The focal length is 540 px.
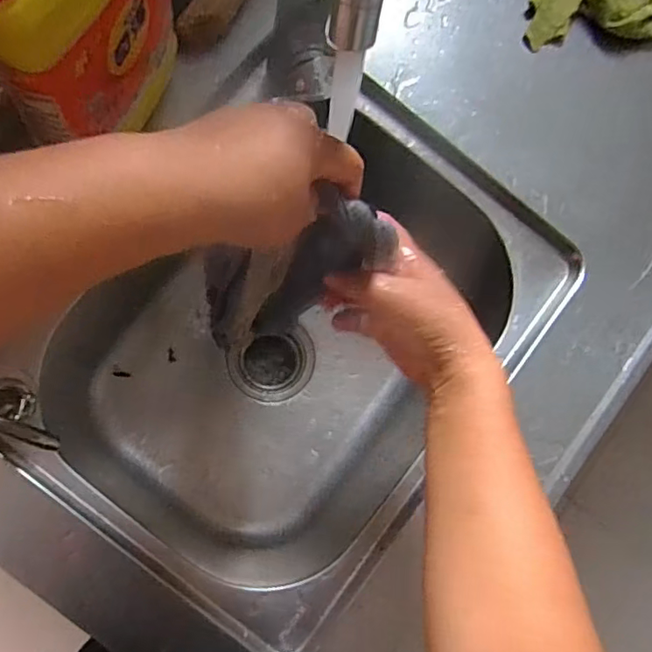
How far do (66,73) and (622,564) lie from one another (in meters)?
1.92

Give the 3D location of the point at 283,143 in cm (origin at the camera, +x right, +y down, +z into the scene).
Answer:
(-2.0, -8.0, 25.1)

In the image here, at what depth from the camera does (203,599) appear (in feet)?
1.41

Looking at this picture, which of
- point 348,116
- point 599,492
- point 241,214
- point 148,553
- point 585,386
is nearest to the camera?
point 241,214

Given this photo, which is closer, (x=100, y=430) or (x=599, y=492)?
(x=100, y=430)

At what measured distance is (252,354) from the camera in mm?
690

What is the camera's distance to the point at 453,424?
348 mm

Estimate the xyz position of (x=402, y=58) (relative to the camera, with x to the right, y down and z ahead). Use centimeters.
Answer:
(6.9, -25.1, 55.6)

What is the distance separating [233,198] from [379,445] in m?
0.43

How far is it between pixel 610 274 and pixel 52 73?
0.50 metres

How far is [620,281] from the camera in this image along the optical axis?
1.824 ft

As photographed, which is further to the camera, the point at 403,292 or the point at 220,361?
the point at 220,361

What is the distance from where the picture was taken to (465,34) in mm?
578

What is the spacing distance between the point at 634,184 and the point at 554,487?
0.31 metres

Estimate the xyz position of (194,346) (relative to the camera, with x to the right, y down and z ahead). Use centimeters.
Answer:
(-16.0, 2.6, 64.0)

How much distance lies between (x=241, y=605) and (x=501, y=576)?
240mm

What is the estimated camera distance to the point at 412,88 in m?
0.55

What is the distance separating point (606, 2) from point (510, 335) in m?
0.34

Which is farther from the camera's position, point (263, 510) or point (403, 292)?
point (263, 510)

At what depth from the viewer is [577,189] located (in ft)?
1.88

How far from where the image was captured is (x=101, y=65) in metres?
0.36

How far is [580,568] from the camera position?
1.71 m

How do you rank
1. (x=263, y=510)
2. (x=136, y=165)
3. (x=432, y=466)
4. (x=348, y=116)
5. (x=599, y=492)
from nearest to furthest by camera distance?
(x=136, y=165)
(x=348, y=116)
(x=432, y=466)
(x=263, y=510)
(x=599, y=492)
